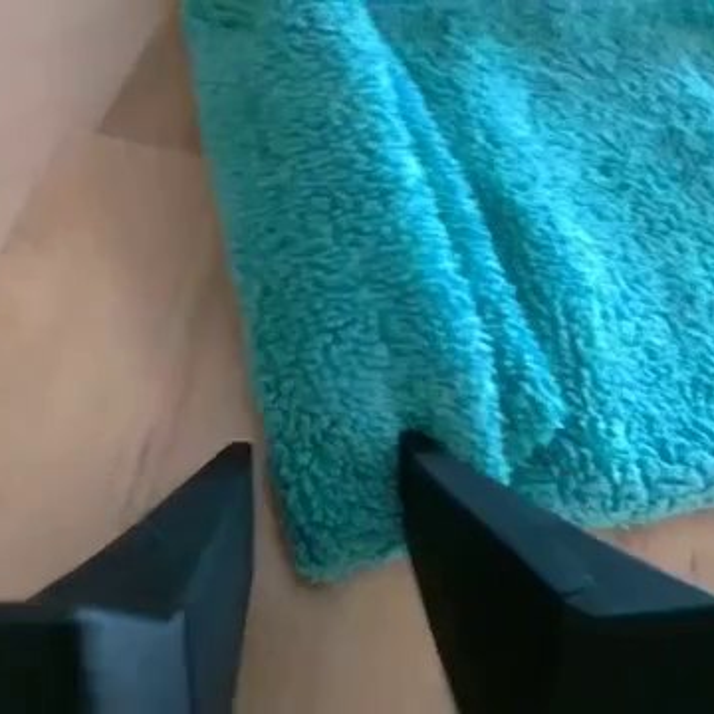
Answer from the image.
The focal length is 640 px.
How far in front of the end effector tip, along its axis, is the teal towel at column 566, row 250? Roughly is fine.
3 centimetres
From the camera's perspective on the wrist, up or down to point at the teal towel?
(A) down (B) up
B
Sideways move to line up with the teal towel, please.
(A) right 5 centimetres (B) left 5 centimetres
A
